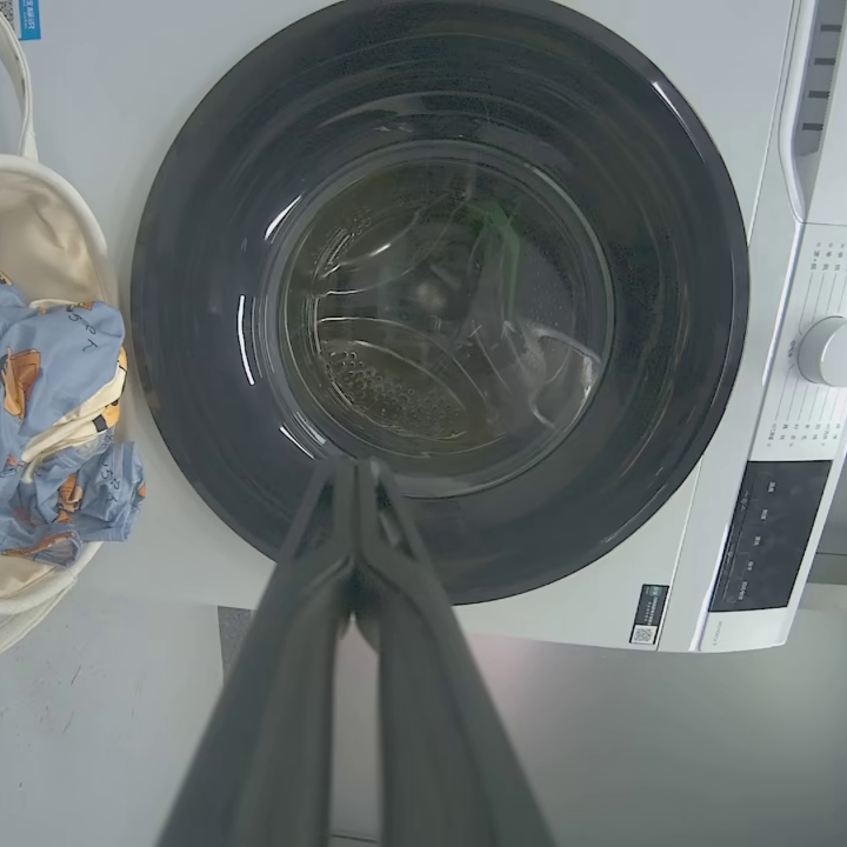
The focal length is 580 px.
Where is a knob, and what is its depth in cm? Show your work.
Pixel: (835, 354)
Endpoints: (829, 385), (844, 318)
Size in pixels = √((844 − 829)² + (385 − 318)²) = 69 px
Physical size ≈ 5.7 cm
Depth = focal length × physical size ÷ size in pixels = 580 × 5.7 ÷ 69 = 47.9 cm
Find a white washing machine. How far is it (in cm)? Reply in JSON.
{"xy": [506, 225], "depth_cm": 48.8}
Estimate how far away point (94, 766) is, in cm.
94.8
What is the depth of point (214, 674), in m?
1.439
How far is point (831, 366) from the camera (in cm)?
47.2
